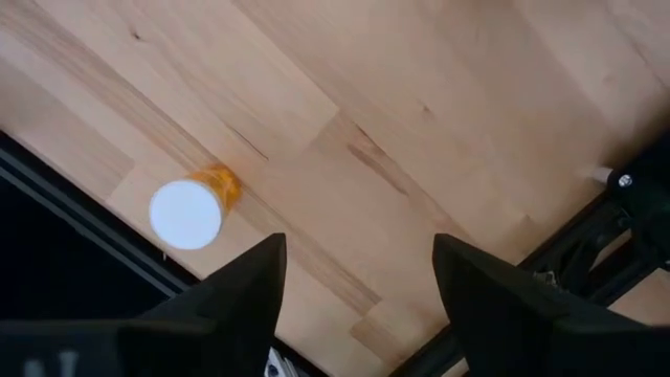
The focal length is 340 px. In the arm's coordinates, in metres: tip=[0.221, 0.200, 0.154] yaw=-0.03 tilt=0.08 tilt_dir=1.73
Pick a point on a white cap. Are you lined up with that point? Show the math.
White cap: pixel (184, 207)
Spot straight below the gripper: (351, 153)
Offset right in the image ~ -0.105 m
Offset up in the image ~ -0.021 m
Image right, in the arm's axes = (cos(yaw), sin(yaw)) = (cos(-0.03), sin(-0.03)) = (1.000, -0.030)
Image up, in the arm's axes = (-sin(yaw), cos(yaw)) = (0.030, 1.000)
Move = offset right * image right + offset up * image up = -0.105 * (1.000, -0.030) + (-0.021) * (0.030, 1.000) = (-0.106, -0.018) m
New position = tip + move = (0.221, 0.200) + (-0.106, -0.018) = (0.115, 0.182) m
Length of the move = sqrt((-0.106)**2 + (-0.018)**2) = 0.108 m
Lined up (within 0.02 m)? 0.108 >= 0.02, so no
